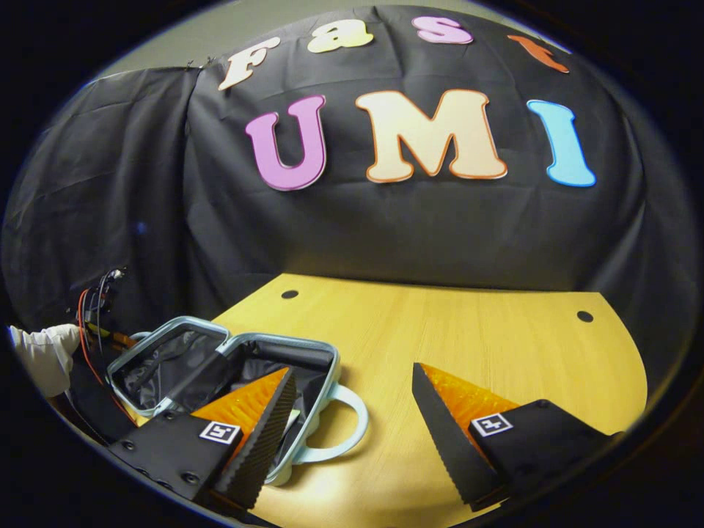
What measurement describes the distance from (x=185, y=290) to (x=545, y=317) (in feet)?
3.946

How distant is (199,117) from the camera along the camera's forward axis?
23.61 inches

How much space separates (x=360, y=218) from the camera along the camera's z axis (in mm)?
609

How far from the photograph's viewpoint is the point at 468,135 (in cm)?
44.9

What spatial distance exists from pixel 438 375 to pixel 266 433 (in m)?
0.104

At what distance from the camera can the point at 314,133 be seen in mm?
527

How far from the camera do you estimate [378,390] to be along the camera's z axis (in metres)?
0.337

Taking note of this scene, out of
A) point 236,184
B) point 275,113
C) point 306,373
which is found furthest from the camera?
point 236,184

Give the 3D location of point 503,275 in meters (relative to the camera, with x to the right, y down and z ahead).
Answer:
(0.410, 0.032, 0.542)

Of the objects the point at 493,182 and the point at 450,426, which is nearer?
the point at 450,426

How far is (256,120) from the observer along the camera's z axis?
551 millimetres

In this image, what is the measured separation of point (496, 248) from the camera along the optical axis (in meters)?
0.524

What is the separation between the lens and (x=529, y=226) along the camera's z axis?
18.64 inches

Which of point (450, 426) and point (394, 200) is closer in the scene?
point (450, 426)

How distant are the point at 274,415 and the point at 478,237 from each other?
0.591m

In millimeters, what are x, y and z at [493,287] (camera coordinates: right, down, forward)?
(392, 70, 566)

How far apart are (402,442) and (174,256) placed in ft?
3.066

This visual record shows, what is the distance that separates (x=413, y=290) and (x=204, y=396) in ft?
1.864

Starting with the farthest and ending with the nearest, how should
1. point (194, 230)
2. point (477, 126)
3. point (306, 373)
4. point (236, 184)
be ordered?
1. point (194, 230)
2. point (236, 184)
3. point (477, 126)
4. point (306, 373)

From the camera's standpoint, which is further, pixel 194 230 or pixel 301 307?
pixel 194 230

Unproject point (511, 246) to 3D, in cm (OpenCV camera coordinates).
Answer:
(41.3, -5.3, 50.8)

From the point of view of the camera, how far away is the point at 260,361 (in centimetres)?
40.9

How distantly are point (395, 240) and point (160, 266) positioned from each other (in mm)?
837
